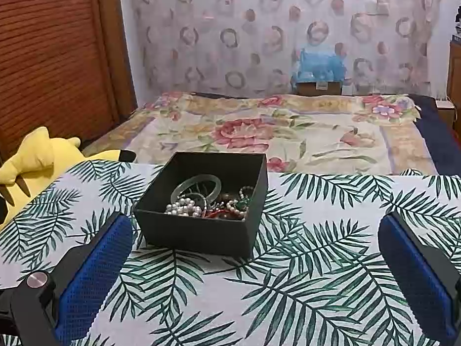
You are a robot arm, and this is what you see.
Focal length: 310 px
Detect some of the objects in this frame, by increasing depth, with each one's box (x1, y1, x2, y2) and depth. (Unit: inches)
black box: [134, 152, 268, 258]; 11.4 in
pearl bracelet: [165, 197, 203, 217]; 13.2 in
floral blanket: [84, 92, 437, 174]; 44.5 in

